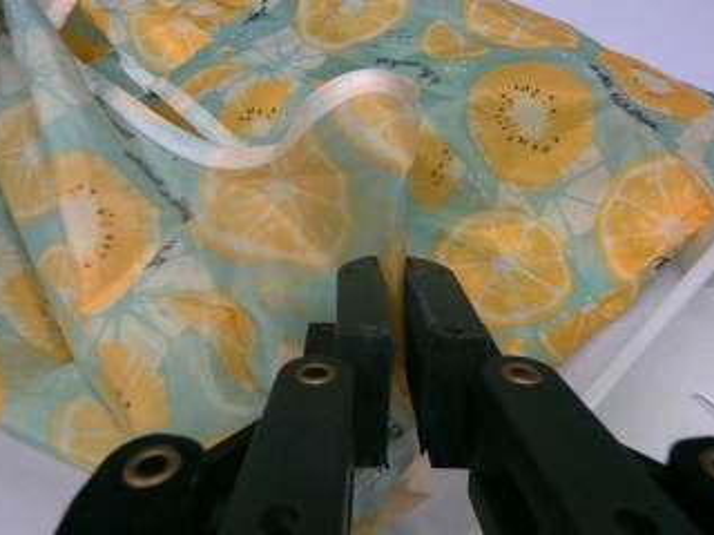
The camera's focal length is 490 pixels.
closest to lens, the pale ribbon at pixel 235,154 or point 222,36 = pale ribbon at pixel 235,154
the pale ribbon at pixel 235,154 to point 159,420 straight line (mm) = 98
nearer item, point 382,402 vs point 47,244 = point 382,402
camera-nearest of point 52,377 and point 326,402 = point 326,402
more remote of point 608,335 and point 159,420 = point 608,335
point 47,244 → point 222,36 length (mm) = 124
